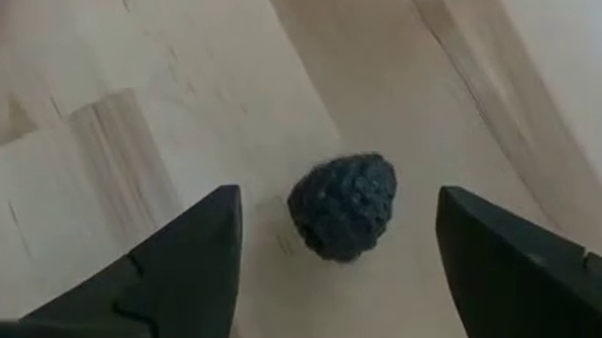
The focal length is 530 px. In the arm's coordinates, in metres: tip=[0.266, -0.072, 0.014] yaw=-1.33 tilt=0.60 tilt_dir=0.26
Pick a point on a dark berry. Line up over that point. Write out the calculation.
Dark berry: at (342, 207)
Where the gripper would land: (349, 213)
Error right in the picture ≈ -0.002 m
Error up in the picture ≈ 0.001 m
Picture right, in the arm's axes = (cos(yaw), sin(yaw)) = (cos(-1.33), sin(-1.33)) = (0.238, -0.971)
Picture up, in the arm's axes = (-sin(yaw), cos(yaw)) = (0.971, 0.238)
Move = error right * picture right + error up * picture up = -0.002 * (0.238, -0.971) + 0.001 * (0.971, 0.238) = (0.000, 0.002) m
Goal = tip + move = (0.266, -0.072) + (0.000, 0.002) = (0.266, -0.070) m
Distance to move = sqrt(0.000^2 + 0.002^2) = 0.002 m
Lined up before the move (within 0.02 m)? 0.002 < 0.02, so yes
